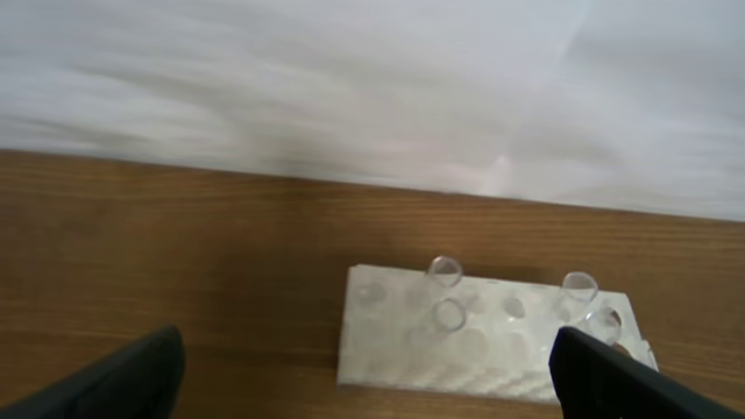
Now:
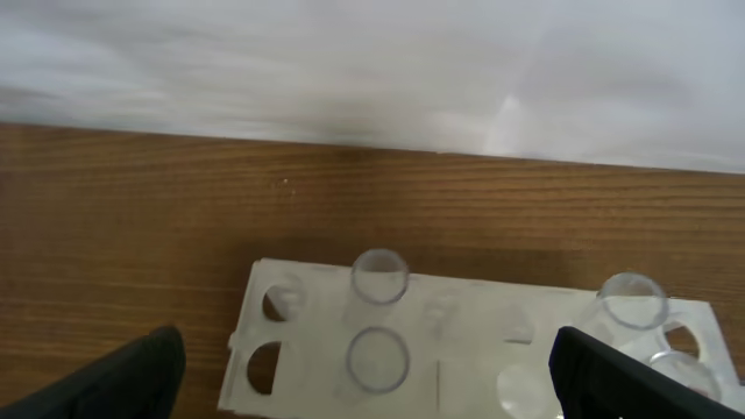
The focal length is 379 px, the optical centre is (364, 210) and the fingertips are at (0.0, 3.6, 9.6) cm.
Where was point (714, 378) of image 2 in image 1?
[628, 337]
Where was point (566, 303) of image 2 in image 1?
[543, 293]
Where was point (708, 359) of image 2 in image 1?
[625, 327]
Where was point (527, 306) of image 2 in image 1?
[520, 296]
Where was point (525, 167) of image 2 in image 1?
[511, 205]
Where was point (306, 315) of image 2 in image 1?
[388, 302]
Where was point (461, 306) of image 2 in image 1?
[480, 295]
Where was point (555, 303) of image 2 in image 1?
[537, 294]
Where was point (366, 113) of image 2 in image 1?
[393, 162]
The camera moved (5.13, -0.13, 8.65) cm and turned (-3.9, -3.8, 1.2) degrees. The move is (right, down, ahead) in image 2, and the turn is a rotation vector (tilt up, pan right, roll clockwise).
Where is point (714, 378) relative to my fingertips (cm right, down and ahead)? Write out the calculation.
In image 1: (628, 337)
Lens distortion: small
With the camera's turn undone = (628, 337) rotated by (3.9, 3.8, -1.2) degrees = (664, 309)
Shift in y = 309 - 378 = -69 px
Pixels from centre = 309 - 210 = 99 px
Depth = (focal length × move down - pixels from centre × move ahead) / shift = (379 × (-0.13) - 99 × 8.65) / (-69) = (-49.27 - 856.35) / (-69) = -905.62 / (-69) = 13.1 cm
Right of the camera = (x - centre x) × depth / focal length = (714 - 364) × 13.1 / 379 = 12.1 cm
Down from the camera = (y - centre y) × depth / focal length = (378 - 210) × 13.1 / 379 = 5.8 cm
From the fingertips = (right, down, depth) - fingertips = (12.1, 5.8, 13.1) - (0.0, 3.6, 9.6) = (12.1, 2.2, 3.5) cm
Would the fingertips close on that exact spot? no
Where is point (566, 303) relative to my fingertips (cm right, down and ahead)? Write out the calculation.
In image 1: (543, 293)
Lens distortion: small
With the camera's turn undone = (543, 293) rotated by (3.9, 3.8, -1.2) degrees = (574, 265)
Shift in y = 265 - 303 = -38 px
Pixels from centre = 265 - 210 = 55 px
Depth = (focal length × move down - pixels from centre × move ahead) / shift = (379 × (-0.13) - 55 × 8.65) / (-38) = (-49.27 - 475.75) / (-38) = -525.02 / (-38) = 13.8 cm
Right of the camera = (x - centre x) × depth / focal length = (566 - 364) × 13.8 / 379 = 7.4 cm
Down from the camera = (y - centre y) × depth / focal length = (303 - 210) × 13.8 / 379 = 3.4 cm
From the fingertips = (right, down, depth) - fingertips = (7.4, 3.4, 13.8) - (0.0, 3.6, 9.6) = (7.4, -0.2, 4.2) cm
Would the fingertips close on that exact spot? no
